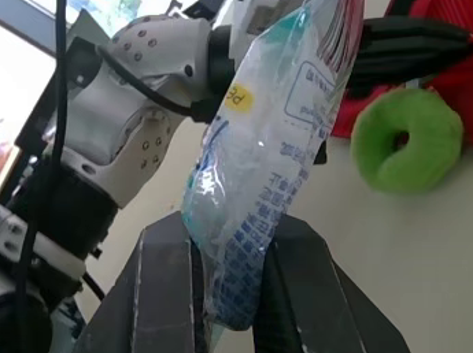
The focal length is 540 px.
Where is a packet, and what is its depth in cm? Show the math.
Location: (283, 130)
Edges: (235, 75), (337, 117)
Apparent span = sqrt((337 - 235)**2 + (117 - 75)**2) = 110 px
True span ~ 1.6 cm
Distance = focal length * true span / apparent span = 540 * 1.6 / 110 = 7.9 cm
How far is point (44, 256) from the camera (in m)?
0.320
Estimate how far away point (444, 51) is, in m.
0.286
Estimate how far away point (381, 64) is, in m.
0.307
